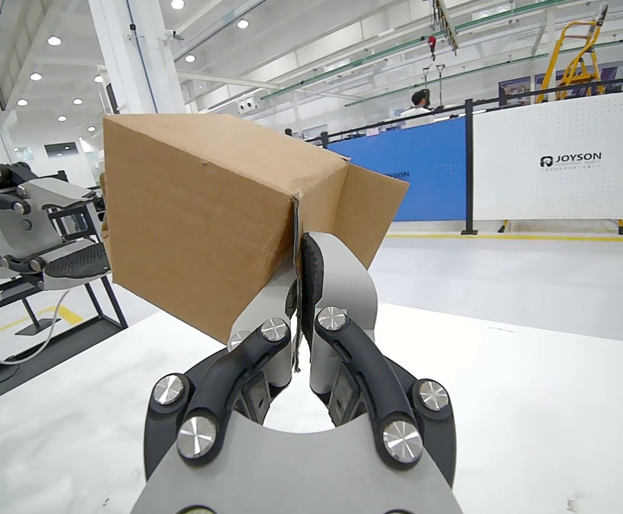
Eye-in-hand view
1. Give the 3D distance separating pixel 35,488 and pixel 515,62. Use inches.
239.1
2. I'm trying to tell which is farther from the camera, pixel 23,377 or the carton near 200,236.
pixel 23,377
